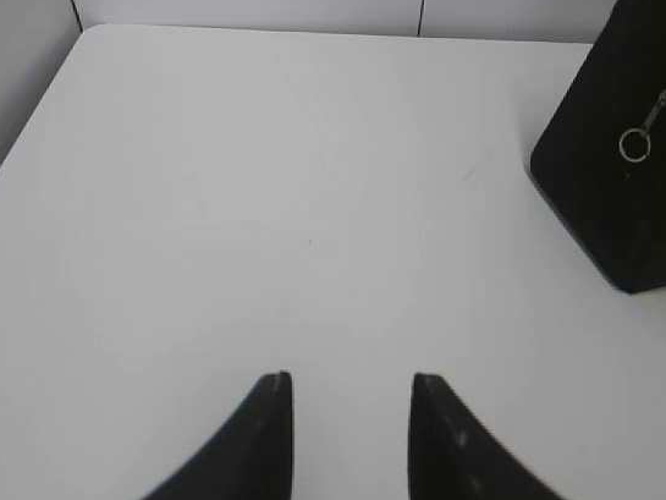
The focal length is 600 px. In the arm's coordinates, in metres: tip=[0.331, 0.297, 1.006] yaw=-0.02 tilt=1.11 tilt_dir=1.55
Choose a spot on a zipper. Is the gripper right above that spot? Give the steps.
Zipper: pixel (643, 133)
Where the gripper would land: below the image
Error right in the image ≈ 0.193 m
Error up in the image ≈ 0.267 m
Image right, in the arm's axes = (cos(yaw), sin(yaw)) = (cos(-0.02), sin(-0.02)) = (1.000, -0.020)
Image up, in the arm's axes = (-sin(yaw), cos(yaw)) = (0.020, 1.000)
Move = error right × image right + error up × image up = 0.193 × (1.000, -0.020) + 0.267 × (0.020, 1.000) = (0.198, 0.263) m
Target = tip + move = (0.331, 0.297) + (0.198, 0.263) = (0.529, 0.560) m
Length of the move = √(0.198² + 0.263²) = 0.329 m
Lined up (within 0.02 m)? 0.329 ≥ 0.02, so no
